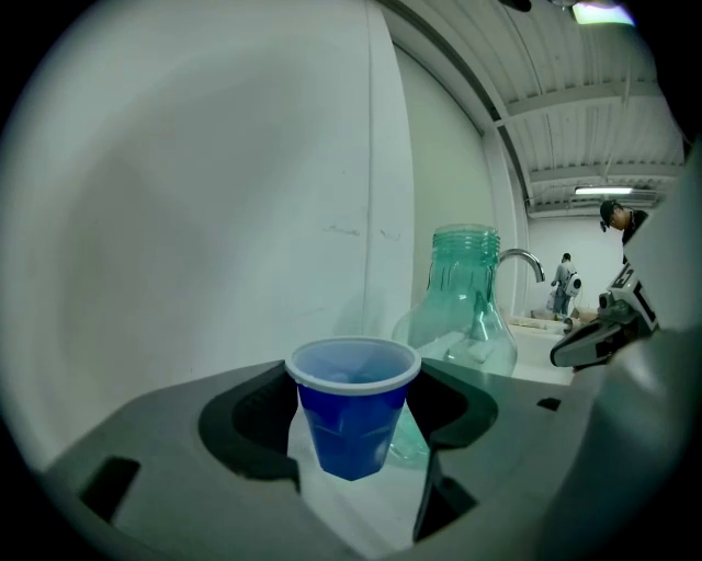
<question>Quick check: how far is the blue plastic cup seen at column 354, row 408 from the spot at pixel column 446, row 339? Answer in centimeters.</question>
<answer>10.0 cm</answer>
<question>Please report the distance between the lens and the spot at pixel column 320, row 284. Answer in centimeters.</question>
<answer>18.5 cm</answer>
<question>Can you see whether the spot at pixel column 301, row 213 or the blue plastic cup seen at column 354, row 408 is farther from the camera?</question>
<answer>the spot at pixel column 301, row 213</answer>
